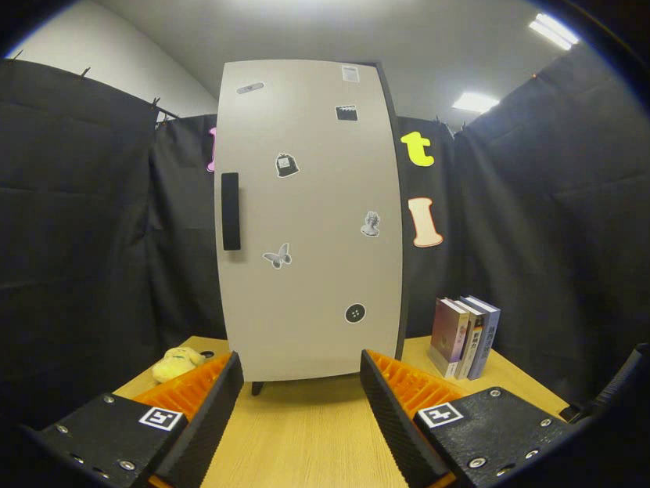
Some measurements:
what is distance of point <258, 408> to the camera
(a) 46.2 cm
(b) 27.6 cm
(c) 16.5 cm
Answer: a
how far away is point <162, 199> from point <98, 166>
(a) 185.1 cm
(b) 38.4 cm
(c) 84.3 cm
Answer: b
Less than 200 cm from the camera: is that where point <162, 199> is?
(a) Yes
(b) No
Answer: a
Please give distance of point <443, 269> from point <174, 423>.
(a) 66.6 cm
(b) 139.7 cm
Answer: b
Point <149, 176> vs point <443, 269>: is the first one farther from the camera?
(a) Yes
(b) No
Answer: b
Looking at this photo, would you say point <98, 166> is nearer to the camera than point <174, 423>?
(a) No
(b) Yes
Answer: a
